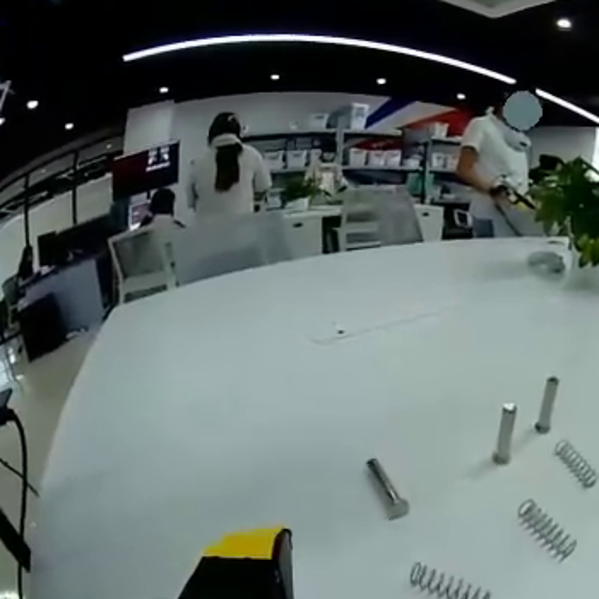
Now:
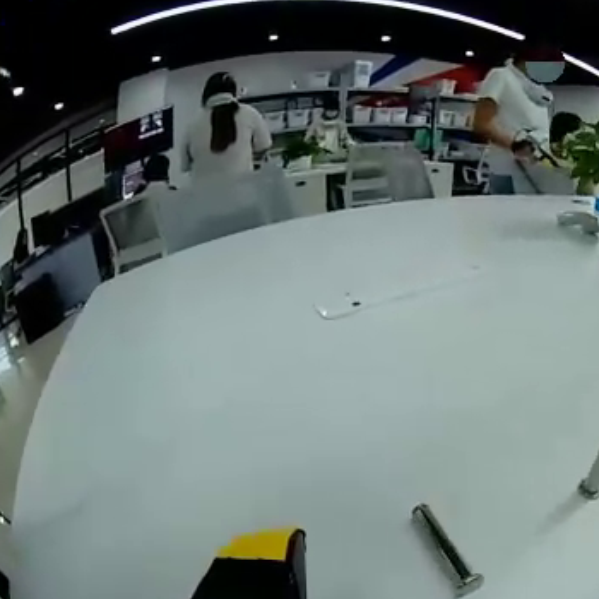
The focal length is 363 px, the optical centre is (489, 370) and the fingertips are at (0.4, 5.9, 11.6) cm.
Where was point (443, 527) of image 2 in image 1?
[387, 476]
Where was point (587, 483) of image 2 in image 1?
[498, 454]
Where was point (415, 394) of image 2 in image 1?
[381, 395]
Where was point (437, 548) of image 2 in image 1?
[380, 488]
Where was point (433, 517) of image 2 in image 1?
[380, 468]
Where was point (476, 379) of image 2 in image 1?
[431, 385]
